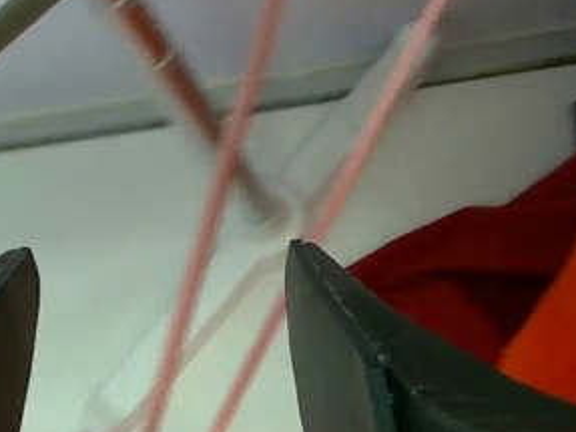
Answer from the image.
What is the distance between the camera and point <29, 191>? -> About 63.2 centimeters
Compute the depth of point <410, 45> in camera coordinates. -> About 55.8 centimeters
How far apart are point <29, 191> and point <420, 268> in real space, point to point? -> About 32.0 centimeters
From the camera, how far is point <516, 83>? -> About 57.0 centimeters
